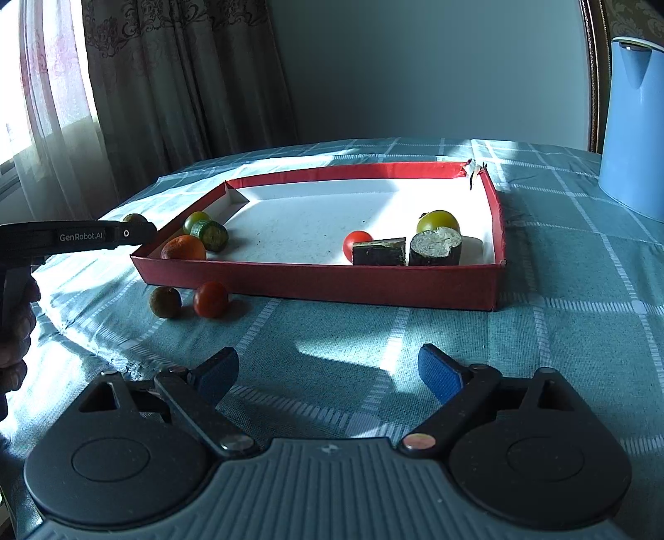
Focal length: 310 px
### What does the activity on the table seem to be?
Sorting small produce with grippers

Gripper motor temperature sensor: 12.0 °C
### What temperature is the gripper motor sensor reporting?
The gripper motor sensor is reporting 12.0 °C.

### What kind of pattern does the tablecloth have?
Pale crossing lines forming checks

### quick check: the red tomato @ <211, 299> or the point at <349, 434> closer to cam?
the point at <349, 434>

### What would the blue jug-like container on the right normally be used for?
It would normally be used for holding and pouring liquids.

